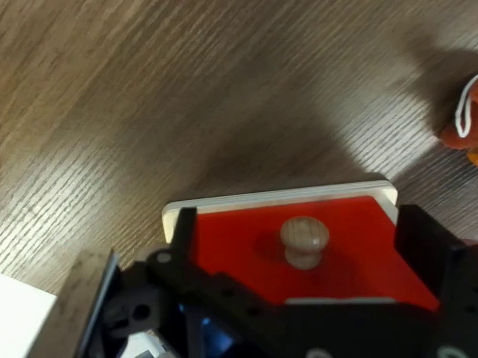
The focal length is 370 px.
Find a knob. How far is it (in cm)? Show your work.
Location: (304, 235)
Edges: (304, 216), (304, 270)
Size in pixels = 270 - 216 = 54 px
Actual size ≈ 2.5 cm
Distance = focal length · actual size / size in pixels = 370 · 2.5 / 54 = 17.1 cm
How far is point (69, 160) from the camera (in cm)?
20.5
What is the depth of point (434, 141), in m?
0.22
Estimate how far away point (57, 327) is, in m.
0.09
